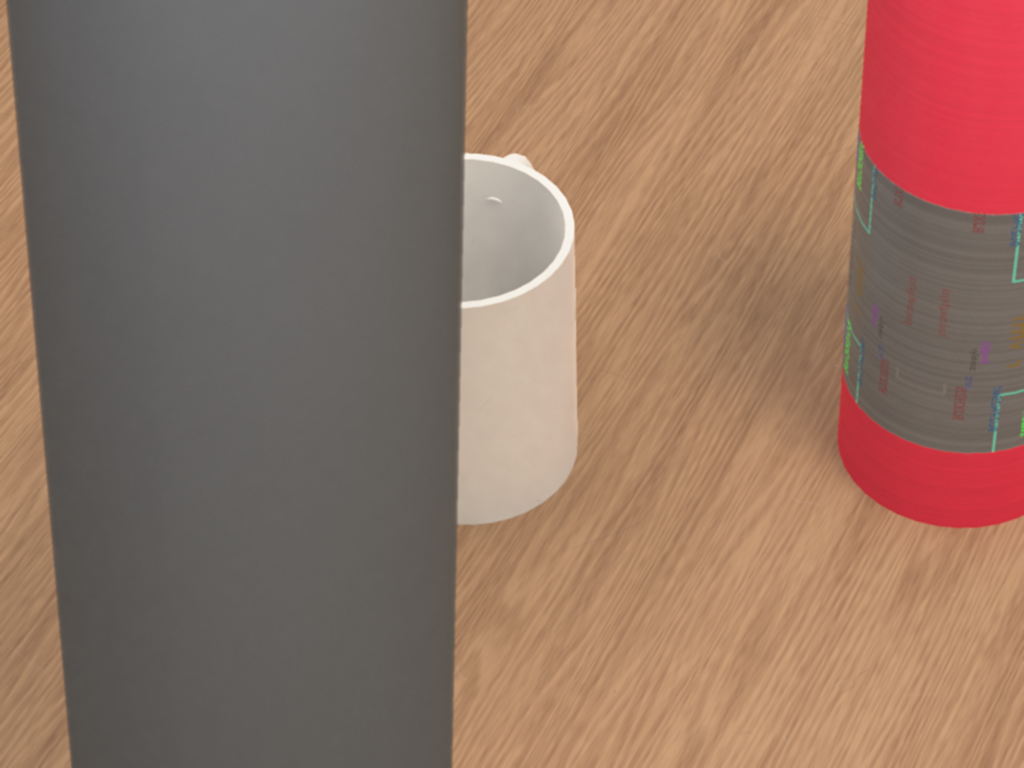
(1) Tell me how far into the scene the point at <533, 305> sits, measured from the camera.
[1] 0.357 m
[2] 0.520 m
[3] 0.755 m
[4] 1.097 m
Solution: [4] 1.097 m
(2) The point at <173, 443> and the point at <778, 652>: which of them is farther from the lens?
[1] the point at <173, 443>
[2] the point at <778, 652>
Solution: [2] the point at <778, 652>
(3) How far off is the point at <551, 212> from whoever took this picture?
[1] 1.134 m
[2] 2.181 m
Solution: [1] 1.134 m
(4) Say the depth of the point at <890, 430>.
[1] 4.570 m
[2] 9.167 m
[3] 2.278 m
[4] 1.136 m
Solution: [4] 1.136 m
(5) What depth does the camera see the point at <479, 248> at?
[1] 0.570 m
[2] 1.171 m
[3] 0.277 m
Solution: [2] 1.171 m
(6) distance from camera to the point at <280, 305>?
[1] 2.361 m
[2] 1.134 m
[3] 0.544 m
[4] 0.261 m
Solution: [3] 0.544 m
